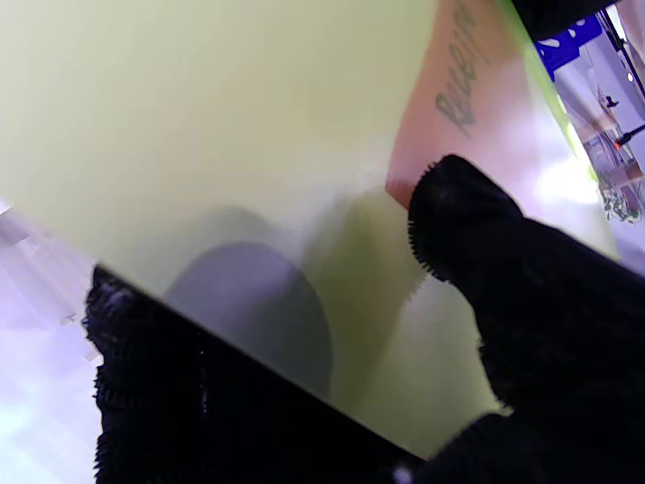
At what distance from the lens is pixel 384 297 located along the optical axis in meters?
0.104

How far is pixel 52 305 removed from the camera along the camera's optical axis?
0.497 metres

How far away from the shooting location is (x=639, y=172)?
112.0 cm

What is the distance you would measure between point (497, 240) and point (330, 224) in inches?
1.73

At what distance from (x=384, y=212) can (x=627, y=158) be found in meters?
1.399

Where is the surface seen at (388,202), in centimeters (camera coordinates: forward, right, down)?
(11.0, 2.0, -1.2)

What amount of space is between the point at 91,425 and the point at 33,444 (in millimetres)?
62

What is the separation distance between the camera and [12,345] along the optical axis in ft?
1.497

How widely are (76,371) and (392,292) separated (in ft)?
1.800

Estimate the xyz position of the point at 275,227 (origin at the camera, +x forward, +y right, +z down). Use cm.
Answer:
(9.1, -1.1, -0.4)

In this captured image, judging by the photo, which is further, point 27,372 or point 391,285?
point 27,372

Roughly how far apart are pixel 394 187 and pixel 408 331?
43 millimetres

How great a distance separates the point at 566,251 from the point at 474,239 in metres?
0.016

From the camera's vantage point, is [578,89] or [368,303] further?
[578,89]

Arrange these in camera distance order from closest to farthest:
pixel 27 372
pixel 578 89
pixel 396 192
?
pixel 396 192
pixel 27 372
pixel 578 89

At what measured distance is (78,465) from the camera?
478mm

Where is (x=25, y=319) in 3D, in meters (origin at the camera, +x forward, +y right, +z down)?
(0.472, -0.369, 0.097)

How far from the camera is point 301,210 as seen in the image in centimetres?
9.5

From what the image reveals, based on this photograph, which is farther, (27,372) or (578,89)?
(578,89)

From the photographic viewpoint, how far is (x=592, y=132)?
3.474ft

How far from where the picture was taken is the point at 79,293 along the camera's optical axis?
524 mm

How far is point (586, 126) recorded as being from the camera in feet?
3.436

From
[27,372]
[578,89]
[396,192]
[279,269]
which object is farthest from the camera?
[578,89]
